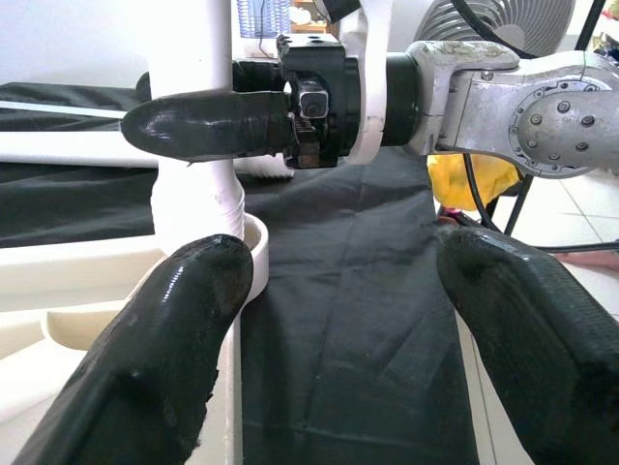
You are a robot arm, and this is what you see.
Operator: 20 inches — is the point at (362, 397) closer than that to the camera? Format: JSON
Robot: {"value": true}
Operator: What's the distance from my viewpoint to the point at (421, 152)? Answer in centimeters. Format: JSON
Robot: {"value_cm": 20.6}
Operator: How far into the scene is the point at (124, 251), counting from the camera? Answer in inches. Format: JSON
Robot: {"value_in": 10.7}
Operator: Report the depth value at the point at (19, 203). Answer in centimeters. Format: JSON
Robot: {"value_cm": 35.6}
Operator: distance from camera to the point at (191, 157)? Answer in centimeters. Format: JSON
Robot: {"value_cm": 17.7}
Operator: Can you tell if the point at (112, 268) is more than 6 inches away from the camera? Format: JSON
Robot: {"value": true}
